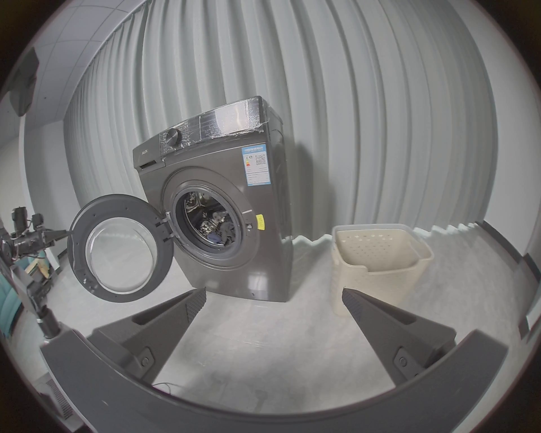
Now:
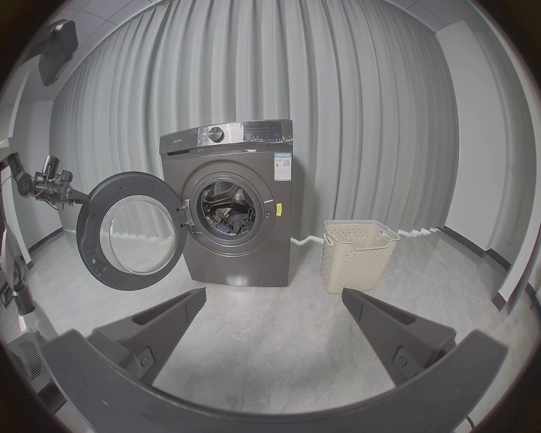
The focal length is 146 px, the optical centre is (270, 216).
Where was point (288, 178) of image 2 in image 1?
[266, 181]
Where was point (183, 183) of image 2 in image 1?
[159, 196]
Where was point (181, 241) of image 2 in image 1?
[165, 256]
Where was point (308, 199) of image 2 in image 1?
[320, 193]
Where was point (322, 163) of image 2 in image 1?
[335, 148]
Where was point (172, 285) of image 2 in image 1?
[175, 290]
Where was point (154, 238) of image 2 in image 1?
hidden
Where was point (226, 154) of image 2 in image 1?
[189, 159]
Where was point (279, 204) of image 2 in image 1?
[259, 215]
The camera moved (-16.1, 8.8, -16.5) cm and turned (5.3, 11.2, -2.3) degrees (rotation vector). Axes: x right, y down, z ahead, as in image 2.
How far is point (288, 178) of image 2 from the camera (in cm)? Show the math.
Match in image 1: (266, 181)
Lens distortion: small
With the camera's turn undone = (266, 181) rotated by (-5.3, -11.2, 2.3) degrees = (238, 194)
Disparity in x = 238 - 288 = -50 px
Pixels from centre = 238 - 270 = -32 px
Depth = (focal length * move right - pixels from centre * move ahead) / disparity = (146 * (-16.1) - (-32) * (-16.5)) / (-50) = (-2350.6 - 528) / (-50) = -2878.6 / (-50) = 57.6 cm
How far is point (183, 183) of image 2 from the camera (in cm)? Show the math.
Match in image 1: (159, 196)
Lens distortion: too large to triangulate
Estimated depth ~ 59.6 cm
